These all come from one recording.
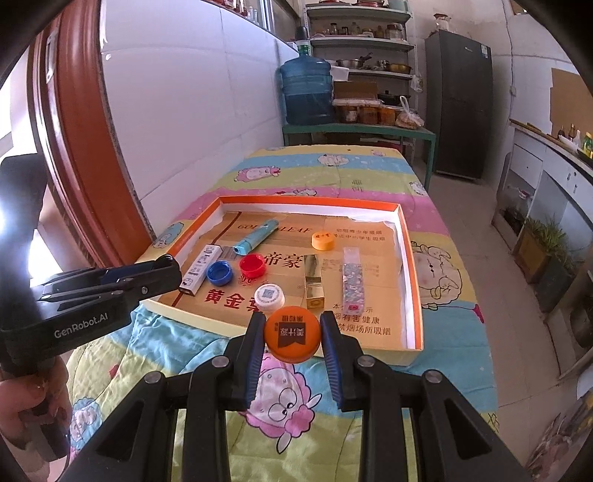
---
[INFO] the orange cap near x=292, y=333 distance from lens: 0.11 meters
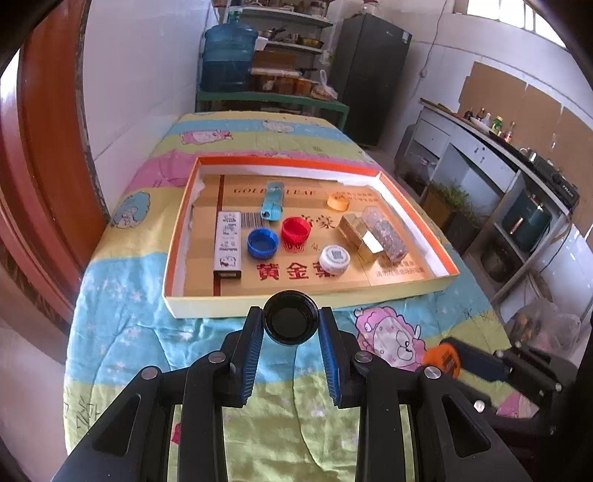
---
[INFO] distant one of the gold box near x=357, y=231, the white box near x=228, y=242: the gold box
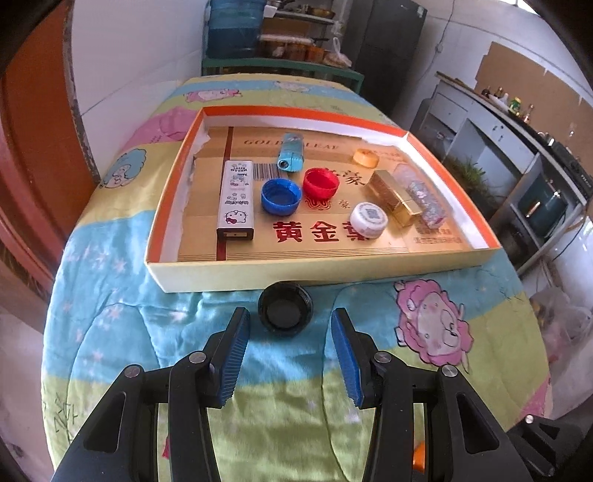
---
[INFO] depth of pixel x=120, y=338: 0.10 meters
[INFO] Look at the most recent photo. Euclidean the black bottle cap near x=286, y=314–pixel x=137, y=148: 0.25 meters
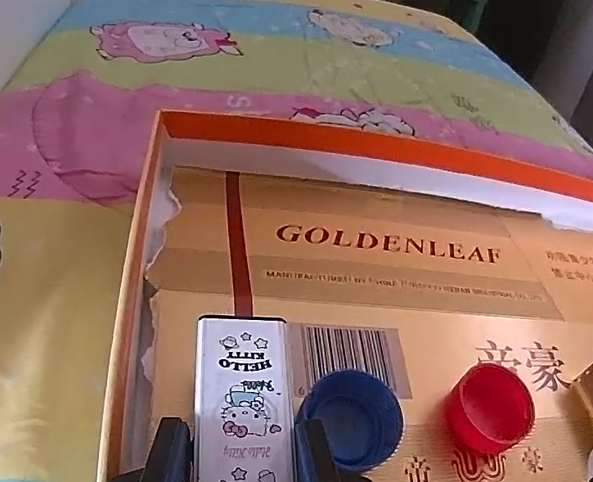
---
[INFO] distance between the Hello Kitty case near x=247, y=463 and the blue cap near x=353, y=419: 0.04 meters
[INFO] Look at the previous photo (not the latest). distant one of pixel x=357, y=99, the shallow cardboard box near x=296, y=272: pixel x=357, y=99
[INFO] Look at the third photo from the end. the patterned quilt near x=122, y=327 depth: 0.14 meters
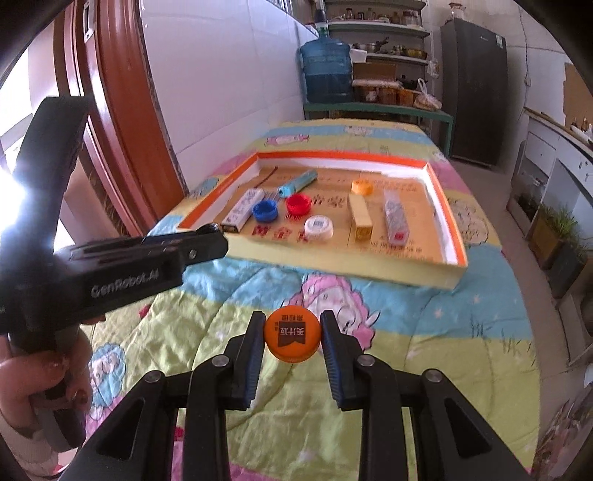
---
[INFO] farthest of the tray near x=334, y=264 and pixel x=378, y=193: pixel x=378, y=193
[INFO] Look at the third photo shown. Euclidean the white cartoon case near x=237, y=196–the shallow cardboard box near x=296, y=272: 0.07 meters
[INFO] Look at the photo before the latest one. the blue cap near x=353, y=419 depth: 0.14 meters
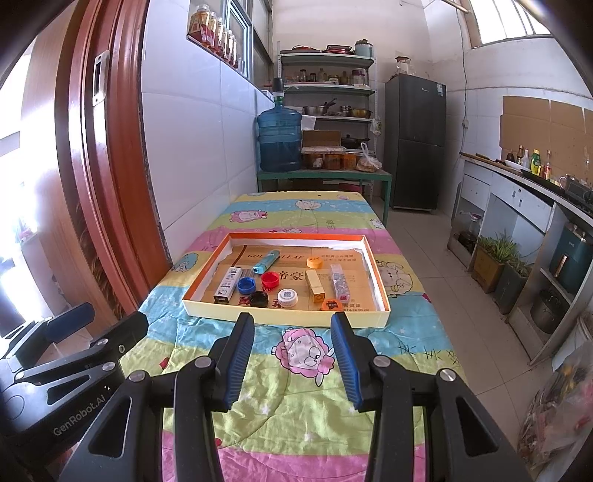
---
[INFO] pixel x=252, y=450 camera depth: 0.16 meters
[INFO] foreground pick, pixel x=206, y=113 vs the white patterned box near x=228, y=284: the white patterned box near x=228, y=284
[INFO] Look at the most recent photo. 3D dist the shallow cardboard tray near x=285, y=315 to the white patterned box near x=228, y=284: 0.12 meters
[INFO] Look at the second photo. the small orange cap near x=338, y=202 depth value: 0.29 meters
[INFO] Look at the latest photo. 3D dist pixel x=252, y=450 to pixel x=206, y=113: 0.77 meters
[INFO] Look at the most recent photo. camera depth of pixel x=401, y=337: 0.27 meters
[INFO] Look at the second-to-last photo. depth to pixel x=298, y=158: 0.36 meters
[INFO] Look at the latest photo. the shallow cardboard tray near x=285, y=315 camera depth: 0.29 meters
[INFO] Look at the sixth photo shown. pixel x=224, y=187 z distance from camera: 0.76 meters
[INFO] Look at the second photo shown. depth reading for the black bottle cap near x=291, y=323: 0.12 meters
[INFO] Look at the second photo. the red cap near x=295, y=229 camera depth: 0.25 meters
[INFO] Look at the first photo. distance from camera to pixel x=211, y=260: 0.27 meters
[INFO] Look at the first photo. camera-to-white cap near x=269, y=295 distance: 0.22 meters
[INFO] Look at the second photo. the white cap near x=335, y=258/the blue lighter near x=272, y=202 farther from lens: the blue lighter
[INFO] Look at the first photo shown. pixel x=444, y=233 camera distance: 0.29 meters
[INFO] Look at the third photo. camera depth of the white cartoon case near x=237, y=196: 0.16 meters
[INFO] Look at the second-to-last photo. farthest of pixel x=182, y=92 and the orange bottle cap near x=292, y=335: pixel x=182, y=92
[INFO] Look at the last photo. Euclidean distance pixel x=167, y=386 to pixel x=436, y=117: 2.57 meters
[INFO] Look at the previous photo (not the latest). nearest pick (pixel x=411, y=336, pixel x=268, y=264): pixel x=411, y=336
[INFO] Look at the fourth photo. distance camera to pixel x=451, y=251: 0.23 meters
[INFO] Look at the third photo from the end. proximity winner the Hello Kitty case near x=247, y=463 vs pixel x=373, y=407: the Hello Kitty case near x=247, y=463
